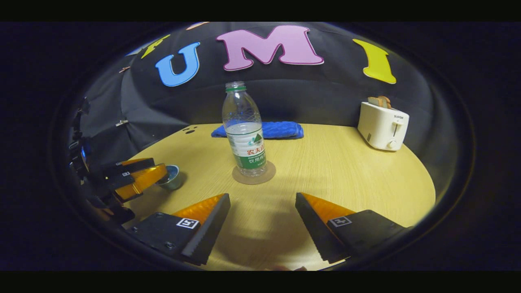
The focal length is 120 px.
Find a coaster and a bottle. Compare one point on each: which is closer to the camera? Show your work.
Coaster: pixel (259, 179), depth ~ 25.4 cm
Bottle: pixel (241, 115), depth ~ 17.2 cm
Depths: 17.2 < 25.4
Answer: bottle
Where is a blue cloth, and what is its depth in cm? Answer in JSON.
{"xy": [286, 129], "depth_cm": 41.2}
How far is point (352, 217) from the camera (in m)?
0.064
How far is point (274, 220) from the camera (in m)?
0.165
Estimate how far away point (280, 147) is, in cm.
36.7
